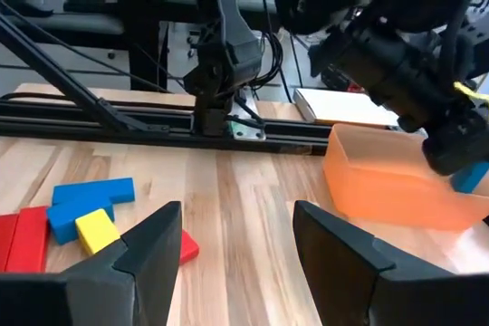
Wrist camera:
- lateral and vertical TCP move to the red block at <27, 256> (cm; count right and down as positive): [-17.8, +11.9]
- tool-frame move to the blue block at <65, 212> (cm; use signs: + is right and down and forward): [-15.8, +9.7, +16.8]
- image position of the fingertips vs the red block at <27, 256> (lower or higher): higher
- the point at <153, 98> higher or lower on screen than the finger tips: higher
